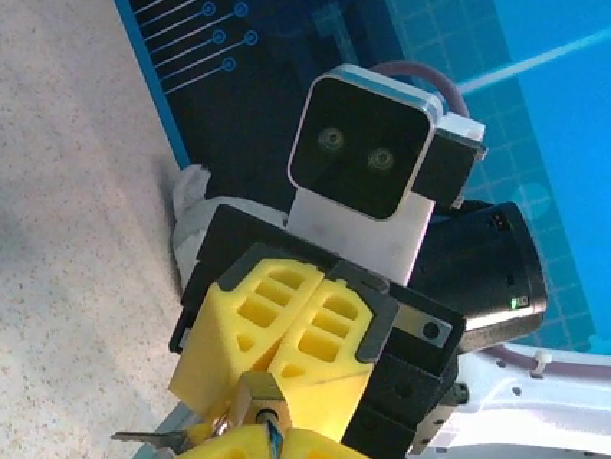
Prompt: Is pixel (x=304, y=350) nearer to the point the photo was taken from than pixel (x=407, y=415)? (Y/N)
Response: Y

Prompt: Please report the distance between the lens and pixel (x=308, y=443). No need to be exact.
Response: Around 0.08 meters

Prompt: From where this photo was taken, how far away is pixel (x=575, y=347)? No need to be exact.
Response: Around 0.71 meters

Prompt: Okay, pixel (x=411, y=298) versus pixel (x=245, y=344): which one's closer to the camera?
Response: Pixel (x=245, y=344)

